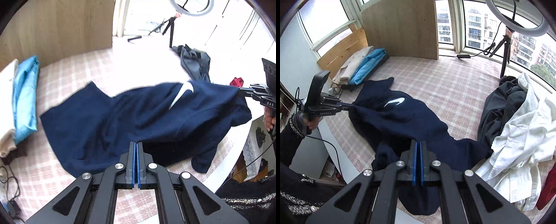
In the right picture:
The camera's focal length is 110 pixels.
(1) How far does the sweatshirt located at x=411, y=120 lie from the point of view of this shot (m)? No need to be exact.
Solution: 0.25 m
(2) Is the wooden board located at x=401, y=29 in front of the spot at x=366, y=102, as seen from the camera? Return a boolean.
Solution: False
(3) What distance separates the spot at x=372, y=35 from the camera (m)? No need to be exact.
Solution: 0.51 m
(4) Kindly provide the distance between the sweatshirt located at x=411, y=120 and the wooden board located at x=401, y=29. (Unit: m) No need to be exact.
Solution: 0.49 m
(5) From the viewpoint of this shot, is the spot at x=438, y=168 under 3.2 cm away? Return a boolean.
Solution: False
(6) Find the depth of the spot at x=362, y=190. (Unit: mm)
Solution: 44 mm
